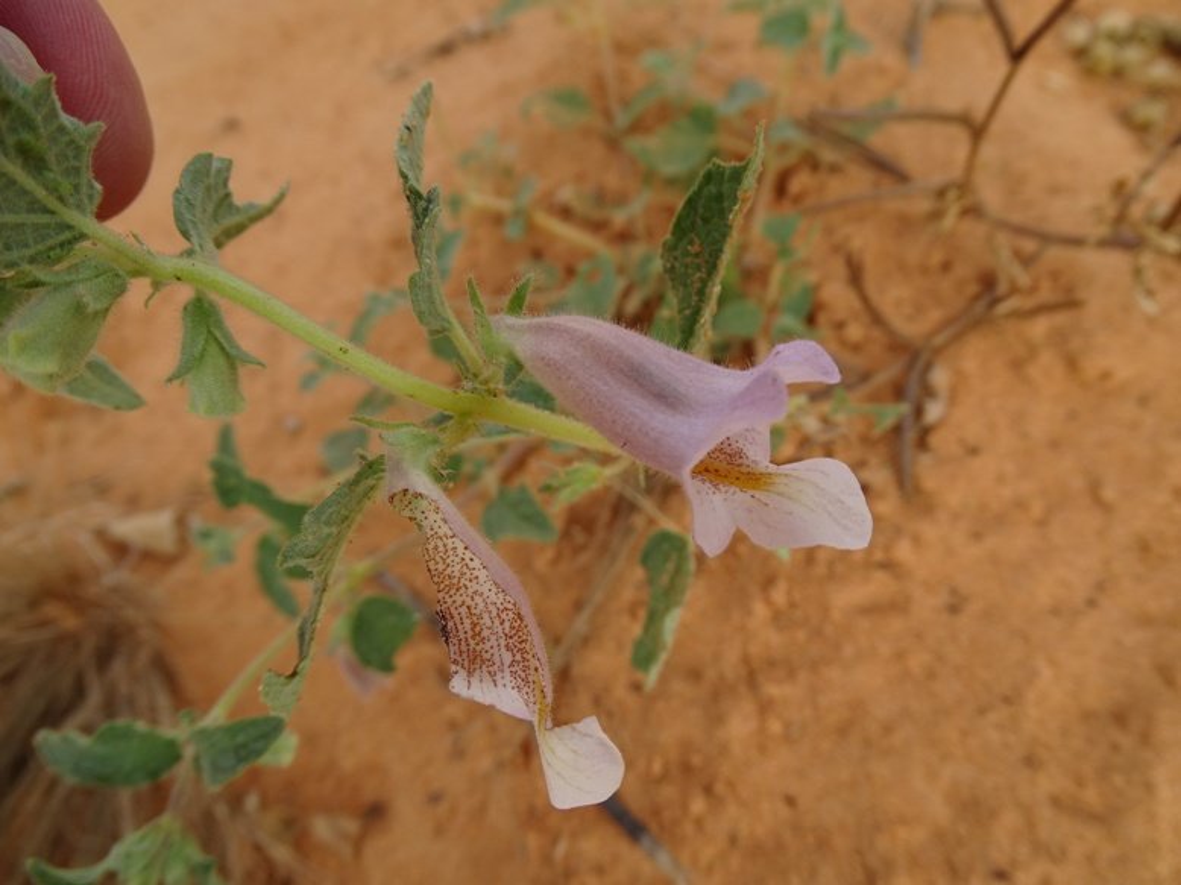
the small green leaf at 428,234 max extent:
2.9 cm
length of the flower tube at 700,428:
4.2 cm
the flower tube at 700,428 width across:
1.7 cm
the green stem at 343,346 camera distance:
14.6 cm
